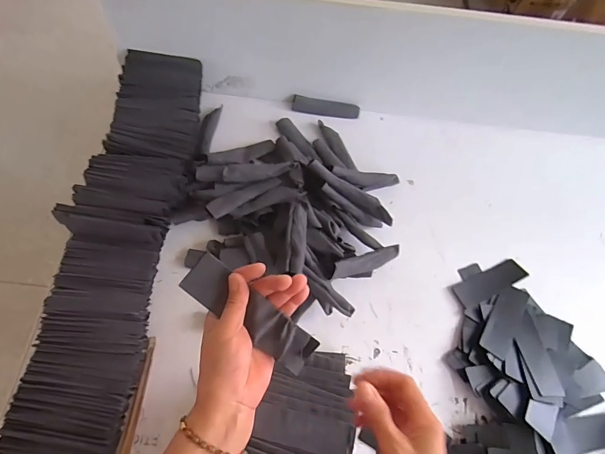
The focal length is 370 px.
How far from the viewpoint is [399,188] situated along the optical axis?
0.802 m

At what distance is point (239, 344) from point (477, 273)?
55.8 centimetres

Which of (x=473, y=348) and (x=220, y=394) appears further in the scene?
(x=473, y=348)

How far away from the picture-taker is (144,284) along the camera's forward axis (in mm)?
609

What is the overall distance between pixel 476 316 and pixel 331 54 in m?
0.747

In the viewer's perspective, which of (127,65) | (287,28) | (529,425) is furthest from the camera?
(287,28)

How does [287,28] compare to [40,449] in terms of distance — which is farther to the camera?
[287,28]

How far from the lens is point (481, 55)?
34.54 inches

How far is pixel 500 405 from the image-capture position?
1.970 ft

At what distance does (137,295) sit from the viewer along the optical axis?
1.974 feet

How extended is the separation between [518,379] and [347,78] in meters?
0.806

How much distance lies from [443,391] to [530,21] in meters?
0.771

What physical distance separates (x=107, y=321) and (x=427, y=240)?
61.7 cm

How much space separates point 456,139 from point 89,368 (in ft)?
2.708

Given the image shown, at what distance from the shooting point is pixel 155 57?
2.446 feet

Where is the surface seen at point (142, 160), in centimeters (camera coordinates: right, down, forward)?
(-29.3, -12.2, 65.2)

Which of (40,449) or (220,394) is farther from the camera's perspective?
(40,449)

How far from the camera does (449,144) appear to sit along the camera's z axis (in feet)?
2.695

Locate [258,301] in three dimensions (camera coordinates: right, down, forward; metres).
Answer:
(-0.045, 0.075, 0.370)

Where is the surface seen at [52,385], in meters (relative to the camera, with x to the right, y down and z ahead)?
(-0.373, 0.235, 0.522)

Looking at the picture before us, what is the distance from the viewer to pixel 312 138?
81.2 centimetres

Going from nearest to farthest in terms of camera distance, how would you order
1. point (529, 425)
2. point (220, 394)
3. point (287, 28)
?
point (220, 394) < point (529, 425) < point (287, 28)

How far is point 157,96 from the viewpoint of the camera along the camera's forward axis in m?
0.754
